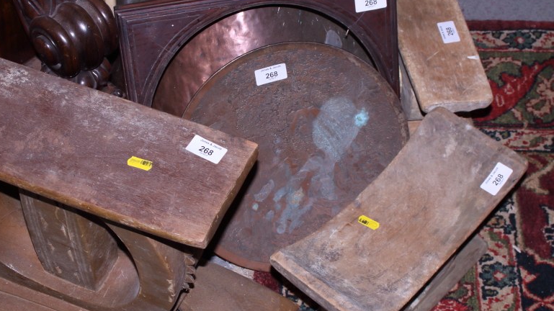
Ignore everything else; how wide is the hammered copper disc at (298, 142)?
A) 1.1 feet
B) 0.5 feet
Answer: A) 1.1 feet
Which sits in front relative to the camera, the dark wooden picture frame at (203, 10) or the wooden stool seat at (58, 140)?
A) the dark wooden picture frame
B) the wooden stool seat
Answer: B) the wooden stool seat
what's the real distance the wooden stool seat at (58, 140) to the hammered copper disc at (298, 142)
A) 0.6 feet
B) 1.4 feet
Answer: B) 1.4 feet
